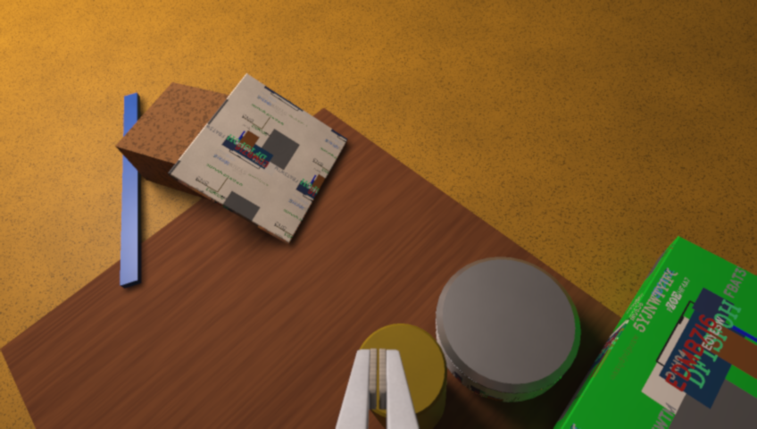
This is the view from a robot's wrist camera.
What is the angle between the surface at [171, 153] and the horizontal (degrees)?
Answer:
0
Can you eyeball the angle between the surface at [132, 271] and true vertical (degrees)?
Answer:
88
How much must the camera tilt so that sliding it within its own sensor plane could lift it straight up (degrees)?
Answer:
57
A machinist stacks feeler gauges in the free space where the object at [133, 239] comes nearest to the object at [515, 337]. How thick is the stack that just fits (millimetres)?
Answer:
231
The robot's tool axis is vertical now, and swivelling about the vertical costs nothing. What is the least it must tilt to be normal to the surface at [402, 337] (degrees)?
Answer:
0
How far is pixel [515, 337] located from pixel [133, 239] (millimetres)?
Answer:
306
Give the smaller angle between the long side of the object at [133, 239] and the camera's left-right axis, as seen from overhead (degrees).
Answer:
73
